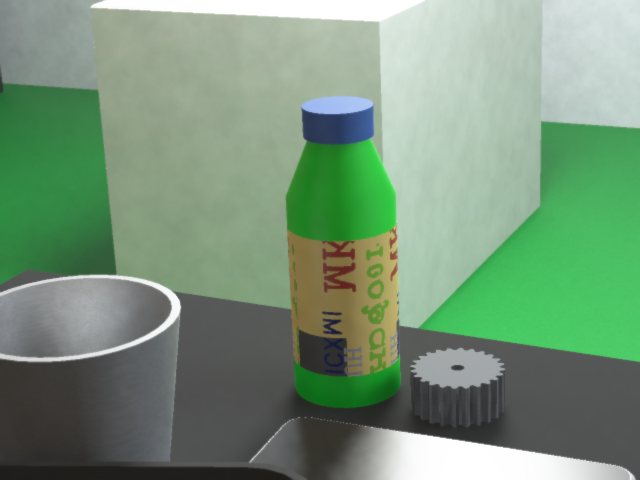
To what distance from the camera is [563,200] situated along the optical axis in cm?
279.6

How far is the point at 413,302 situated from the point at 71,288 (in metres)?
1.670

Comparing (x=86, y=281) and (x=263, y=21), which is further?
(x=263, y=21)

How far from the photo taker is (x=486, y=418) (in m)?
0.562

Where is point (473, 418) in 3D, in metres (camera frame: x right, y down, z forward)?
(0.064, 0.075, 0.561)

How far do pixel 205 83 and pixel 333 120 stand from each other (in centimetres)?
155.0

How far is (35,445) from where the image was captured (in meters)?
0.457

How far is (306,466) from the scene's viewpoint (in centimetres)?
51.7

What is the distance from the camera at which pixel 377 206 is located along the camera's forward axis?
555 mm

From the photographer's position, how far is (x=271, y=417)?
1.887ft

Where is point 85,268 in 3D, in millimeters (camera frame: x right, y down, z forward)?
(-444, 54, 2532)

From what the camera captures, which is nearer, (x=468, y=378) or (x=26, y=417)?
(x=26, y=417)

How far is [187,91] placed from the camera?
209.3 cm

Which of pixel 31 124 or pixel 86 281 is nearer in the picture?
pixel 86 281

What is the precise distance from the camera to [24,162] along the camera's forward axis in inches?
127.51

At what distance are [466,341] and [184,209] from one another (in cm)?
155.8

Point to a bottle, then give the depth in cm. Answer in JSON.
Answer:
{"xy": [343, 259], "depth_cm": 55.7}

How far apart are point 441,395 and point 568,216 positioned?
7.192ft
